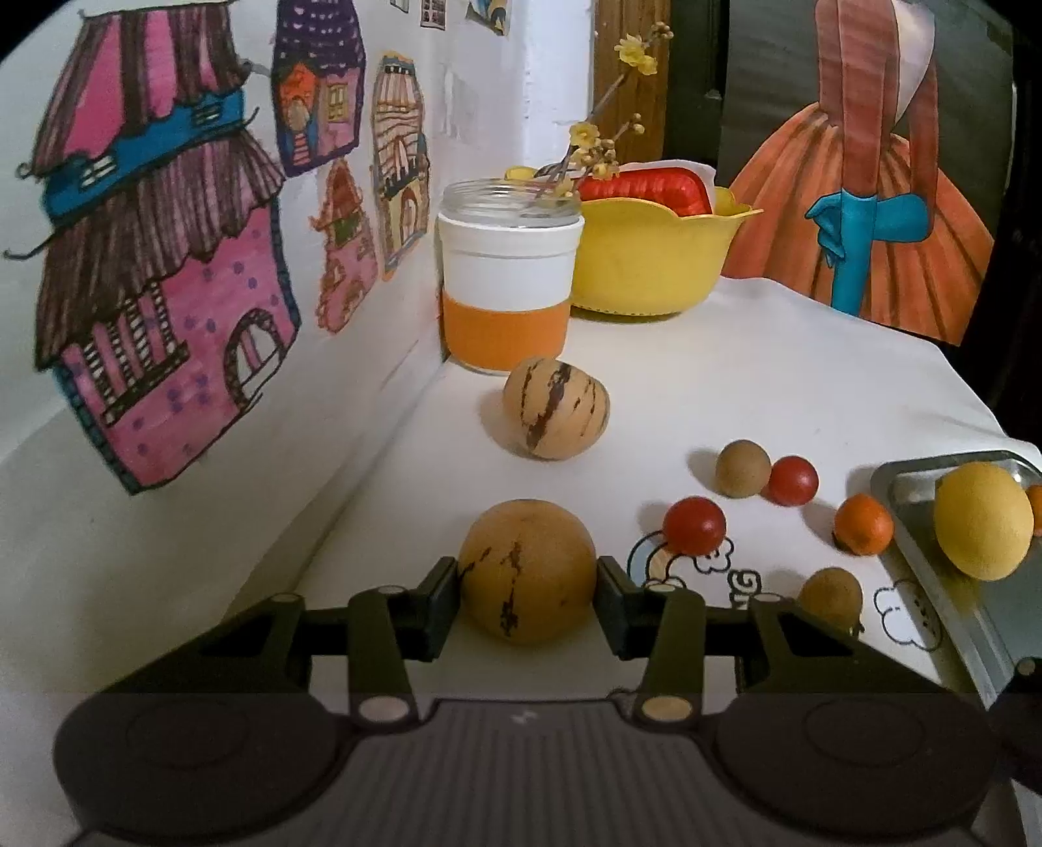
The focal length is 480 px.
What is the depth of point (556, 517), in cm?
14.5
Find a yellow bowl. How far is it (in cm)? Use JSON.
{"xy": [642, 260], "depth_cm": 30.1}
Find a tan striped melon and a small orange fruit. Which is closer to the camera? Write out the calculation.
Tan striped melon: at (555, 407), depth ≈ 20.1 cm
Small orange fruit: at (863, 530), depth ≈ 17.0 cm
Compare the depths: 17.0 < 20.1
Closer to the camera: small orange fruit
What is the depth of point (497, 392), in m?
0.27
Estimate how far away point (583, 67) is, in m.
0.38
